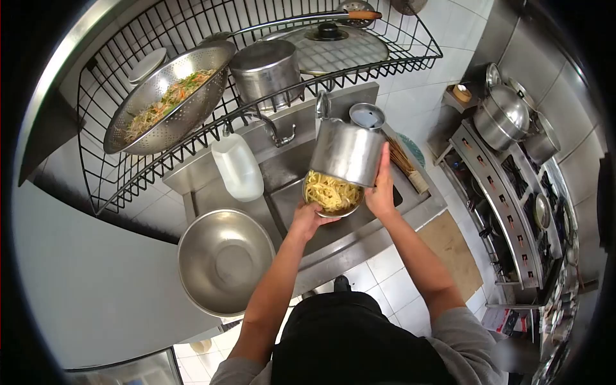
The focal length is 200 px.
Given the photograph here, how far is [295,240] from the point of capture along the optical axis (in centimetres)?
47.4

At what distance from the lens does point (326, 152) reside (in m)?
0.407

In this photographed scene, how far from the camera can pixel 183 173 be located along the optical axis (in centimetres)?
72.9

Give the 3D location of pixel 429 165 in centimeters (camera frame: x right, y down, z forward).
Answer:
(108.3, -34.5, 155.7)

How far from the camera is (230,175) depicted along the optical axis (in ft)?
1.810

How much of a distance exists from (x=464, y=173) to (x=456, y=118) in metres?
0.537

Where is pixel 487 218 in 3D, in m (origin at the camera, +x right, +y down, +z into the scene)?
(1.460, 0.134, 1.146)

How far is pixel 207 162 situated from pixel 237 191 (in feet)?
0.684

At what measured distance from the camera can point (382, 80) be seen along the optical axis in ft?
2.425

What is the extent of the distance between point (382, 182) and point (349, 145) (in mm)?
114

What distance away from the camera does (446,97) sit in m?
0.942

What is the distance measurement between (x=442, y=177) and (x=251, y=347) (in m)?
1.882

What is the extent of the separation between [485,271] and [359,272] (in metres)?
1.196

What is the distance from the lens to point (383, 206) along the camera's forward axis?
0.434m

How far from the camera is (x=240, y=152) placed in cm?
55.0

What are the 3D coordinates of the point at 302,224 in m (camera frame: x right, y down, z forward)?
(-0.024, 0.054, 0.488)

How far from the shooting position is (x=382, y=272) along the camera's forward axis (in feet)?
4.417

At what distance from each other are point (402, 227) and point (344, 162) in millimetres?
201
